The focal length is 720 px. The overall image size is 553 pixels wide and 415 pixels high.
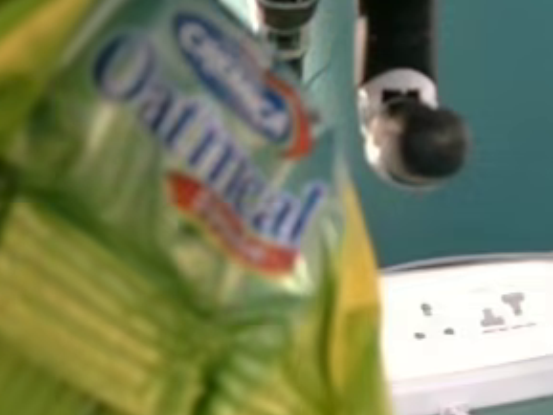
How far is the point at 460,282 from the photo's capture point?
586mm

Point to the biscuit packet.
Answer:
(66, 268)

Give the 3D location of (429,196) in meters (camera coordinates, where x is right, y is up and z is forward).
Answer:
(0.137, 0.010, 0.636)

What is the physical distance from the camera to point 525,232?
636 mm

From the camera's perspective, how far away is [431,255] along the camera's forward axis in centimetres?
63.3

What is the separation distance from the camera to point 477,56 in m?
0.641

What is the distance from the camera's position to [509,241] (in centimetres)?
63.5

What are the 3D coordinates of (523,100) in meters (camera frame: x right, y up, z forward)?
(0.229, 0.097, 0.642)

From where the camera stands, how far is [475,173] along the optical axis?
63.8cm

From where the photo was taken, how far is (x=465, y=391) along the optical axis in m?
0.519

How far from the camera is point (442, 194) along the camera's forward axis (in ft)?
2.089
